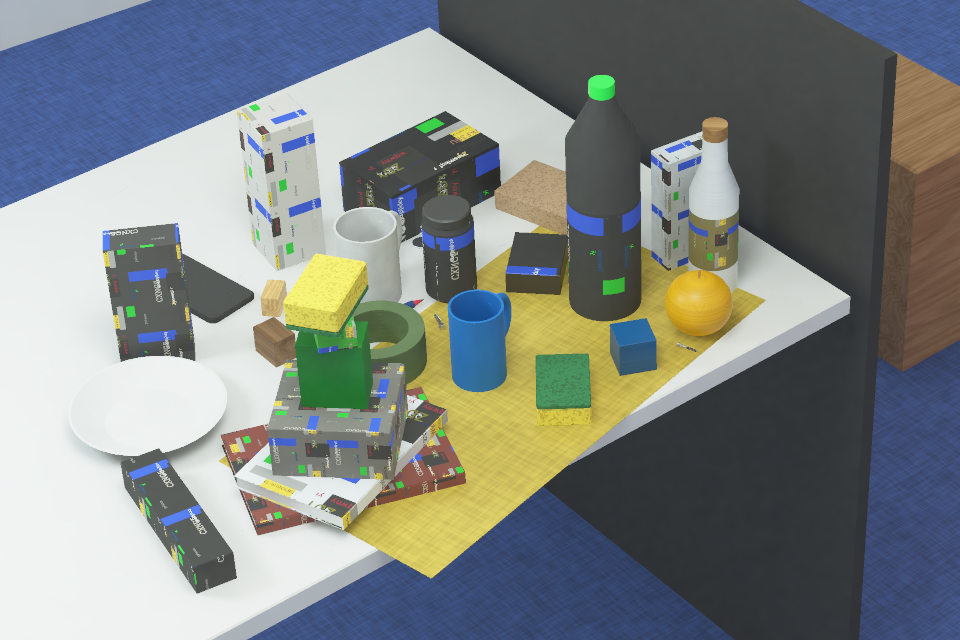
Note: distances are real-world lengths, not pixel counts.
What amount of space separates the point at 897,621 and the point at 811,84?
101.8cm

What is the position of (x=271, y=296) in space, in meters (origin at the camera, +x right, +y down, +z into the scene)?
(-0.254, -0.029, 3.043)

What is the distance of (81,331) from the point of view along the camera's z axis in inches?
120.07

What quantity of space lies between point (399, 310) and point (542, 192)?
1.048 feet

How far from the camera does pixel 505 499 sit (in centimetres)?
276.6

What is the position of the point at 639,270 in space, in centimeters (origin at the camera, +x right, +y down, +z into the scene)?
(19.2, -6.0, 300.9)

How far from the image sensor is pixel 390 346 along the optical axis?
9.576 ft

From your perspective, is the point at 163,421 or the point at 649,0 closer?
the point at 163,421

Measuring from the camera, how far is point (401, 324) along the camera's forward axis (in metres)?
2.974

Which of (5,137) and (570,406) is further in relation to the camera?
(5,137)

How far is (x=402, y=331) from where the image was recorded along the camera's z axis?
2980 mm

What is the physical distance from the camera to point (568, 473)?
3852 mm

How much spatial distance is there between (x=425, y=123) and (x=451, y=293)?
0.305 m

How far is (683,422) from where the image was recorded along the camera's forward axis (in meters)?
3.518

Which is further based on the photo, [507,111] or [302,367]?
[507,111]

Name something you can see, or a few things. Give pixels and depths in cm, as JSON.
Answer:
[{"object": "bottle", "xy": [603, 207], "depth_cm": 291.9}, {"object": "cube", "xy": [633, 347], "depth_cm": 291.1}]

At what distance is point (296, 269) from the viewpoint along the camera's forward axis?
123.38 inches

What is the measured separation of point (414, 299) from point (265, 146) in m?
0.262
